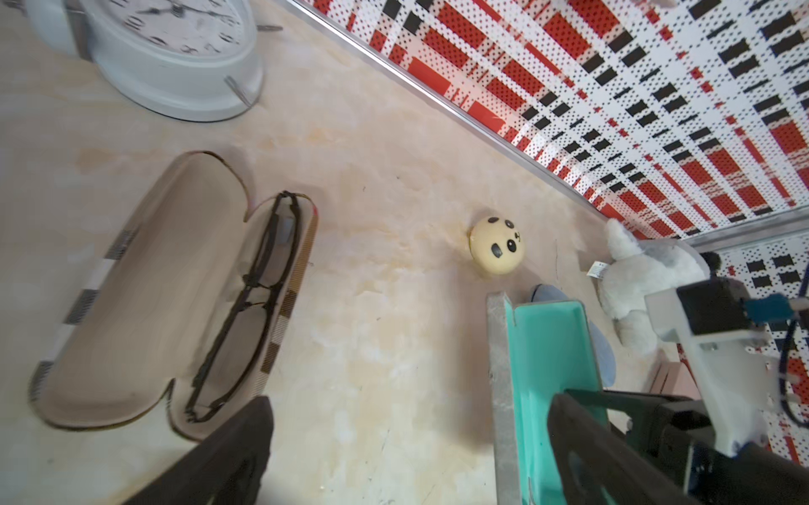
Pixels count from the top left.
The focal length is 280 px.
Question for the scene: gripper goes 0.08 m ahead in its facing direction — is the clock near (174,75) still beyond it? yes
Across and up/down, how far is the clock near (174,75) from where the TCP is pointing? 0.164 m to the left and 0.100 m up.
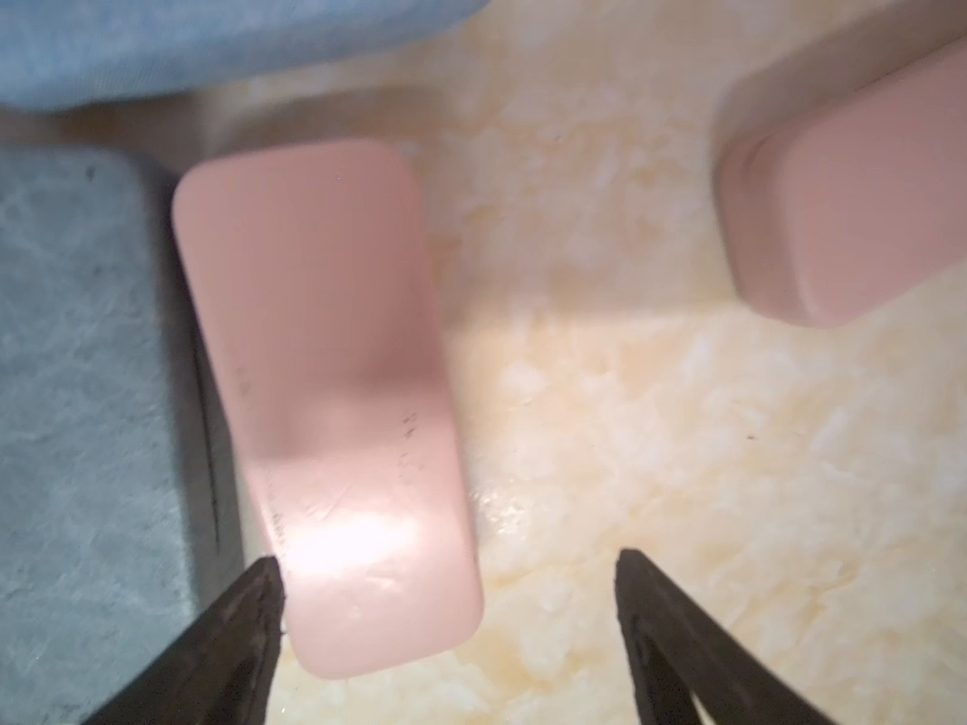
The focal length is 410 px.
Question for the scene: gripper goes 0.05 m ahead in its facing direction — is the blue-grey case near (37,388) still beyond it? no
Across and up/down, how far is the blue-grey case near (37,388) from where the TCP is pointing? 0.111 m to the left and 0.032 m up.
